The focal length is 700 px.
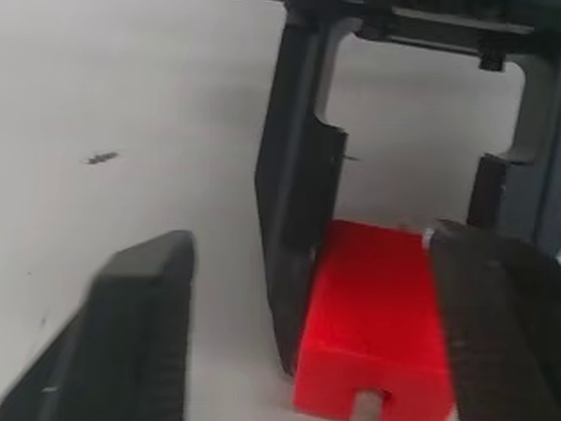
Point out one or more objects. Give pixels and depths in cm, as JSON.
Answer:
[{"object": "red block", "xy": [376, 323], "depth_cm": 12.6}]

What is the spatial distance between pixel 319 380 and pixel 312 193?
3.5cm

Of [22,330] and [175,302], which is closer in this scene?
[175,302]

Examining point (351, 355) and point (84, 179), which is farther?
point (84, 179)

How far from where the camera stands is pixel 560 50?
12.4cm

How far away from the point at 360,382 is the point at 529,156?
0.05m

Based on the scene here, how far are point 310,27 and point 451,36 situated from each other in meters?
0.03

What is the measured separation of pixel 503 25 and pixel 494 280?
57 mm

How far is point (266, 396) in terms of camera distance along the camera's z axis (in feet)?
0.48

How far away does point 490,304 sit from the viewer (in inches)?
3.04

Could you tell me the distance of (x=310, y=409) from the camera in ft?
0.46

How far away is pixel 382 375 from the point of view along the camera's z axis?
125mm

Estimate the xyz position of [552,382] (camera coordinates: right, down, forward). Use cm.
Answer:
(2.5, 1.6, 6.6)

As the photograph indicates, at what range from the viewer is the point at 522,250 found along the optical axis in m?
0.08

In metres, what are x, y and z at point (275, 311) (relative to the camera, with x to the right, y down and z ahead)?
(-0.001, 0.020, 0.139)

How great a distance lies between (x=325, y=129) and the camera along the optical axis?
0.433 ft

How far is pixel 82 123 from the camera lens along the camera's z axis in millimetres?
187
